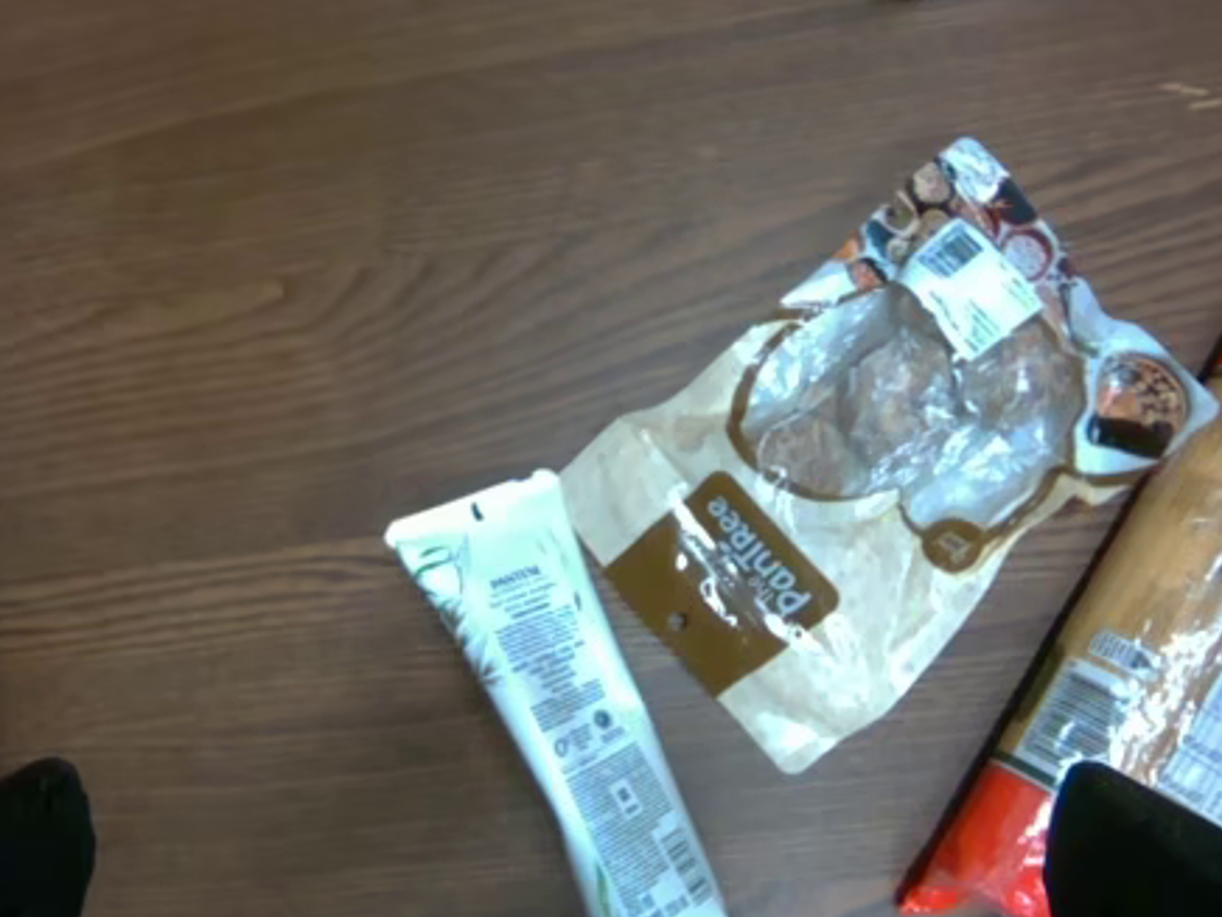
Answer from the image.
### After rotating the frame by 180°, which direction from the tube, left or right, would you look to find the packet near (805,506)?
left

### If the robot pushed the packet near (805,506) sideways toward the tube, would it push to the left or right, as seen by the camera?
left

